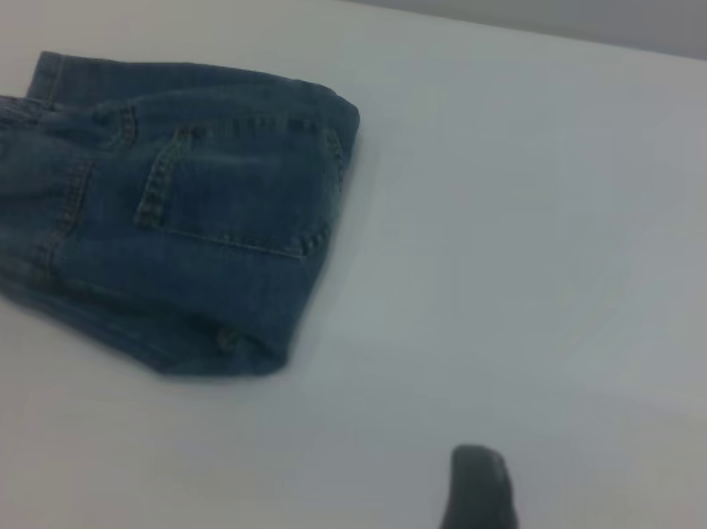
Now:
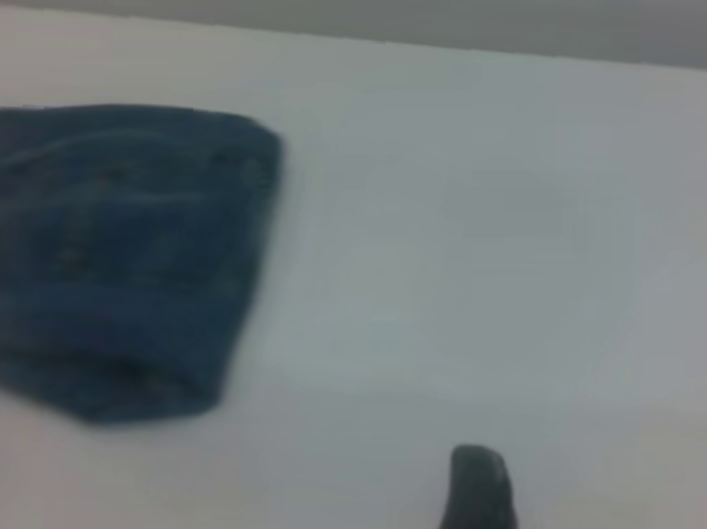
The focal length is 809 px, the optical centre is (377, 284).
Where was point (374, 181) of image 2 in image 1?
[447, 159]
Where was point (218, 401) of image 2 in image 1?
[285, 365]
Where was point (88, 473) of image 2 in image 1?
[159, 423]
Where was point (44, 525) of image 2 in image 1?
[115, 470]
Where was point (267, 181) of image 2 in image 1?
[342, 152]
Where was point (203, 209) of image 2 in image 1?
[279, 175]
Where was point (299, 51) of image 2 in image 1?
[378, 22]
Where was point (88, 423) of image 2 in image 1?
[160, 375]
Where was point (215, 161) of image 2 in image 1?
[293, 128]
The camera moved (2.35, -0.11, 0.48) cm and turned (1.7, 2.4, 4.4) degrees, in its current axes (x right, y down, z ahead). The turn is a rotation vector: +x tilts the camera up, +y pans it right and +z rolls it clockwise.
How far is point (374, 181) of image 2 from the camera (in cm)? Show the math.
In image 1: (447, 159)
Lens distortion: small
Corrected for the turn = (447, 159) rotated by (-1.7, -2.4, -4.4) degrees = (404, 180)
Shift in x = 404 − 374 = 30 px
Pixels from centre = 404 − 377 = 27 px
Depth = (focal length × move right − pixels from centre × move ahead) / shift = (809 × 2.35 − 27 × 0.48) / 30 = (1901.15 − 12.96) / 30 = 1888.19 / 30 = 62.9 cm
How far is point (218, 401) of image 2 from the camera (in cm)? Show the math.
In image 1: (285, 365)
Lens distortion: small
Corrected for the turn = (285, 365) rotated by (-1.7, -2.4, -4.4) degrees = (258, 398)
Shift in x = 258 − 218 = 40 px
Pixels from centre = 258 − 377 = -119 px
Depth = (focal length × move right − pixels from centre × move ahead) / shift = (809 × 2.35 − (-119) × 0.48) / 40 = (1901.15 − (-57.12)) / 40 = 1958.27 / 40 = 49.0 cm
